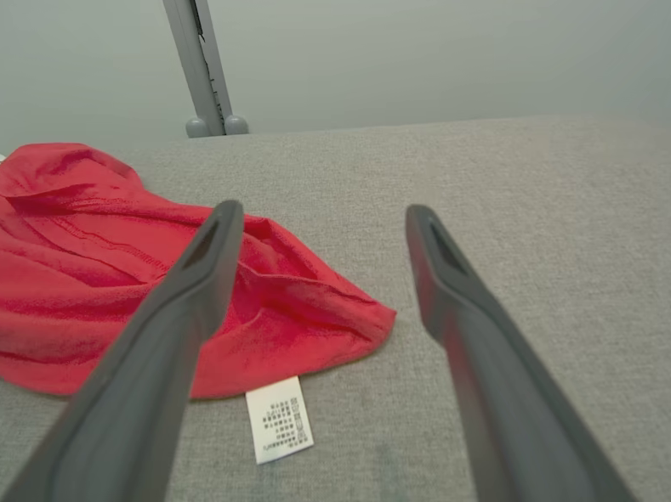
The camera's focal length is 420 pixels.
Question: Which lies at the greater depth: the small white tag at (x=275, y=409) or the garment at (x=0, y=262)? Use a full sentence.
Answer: Of the small white tag at (x=275, y=409) and the garment at (x=0, y=262), the one sitting further away is the garment.

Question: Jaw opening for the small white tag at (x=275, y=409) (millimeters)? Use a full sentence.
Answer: For the small white tag at (x=275, y=409), the width is 25 millimeters.

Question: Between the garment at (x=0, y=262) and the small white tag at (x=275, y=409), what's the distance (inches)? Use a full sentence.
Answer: The straight-line distance between the garment at (x=0, y=262) and the small white tag at (x=275, y=409) is 6.6 inches.

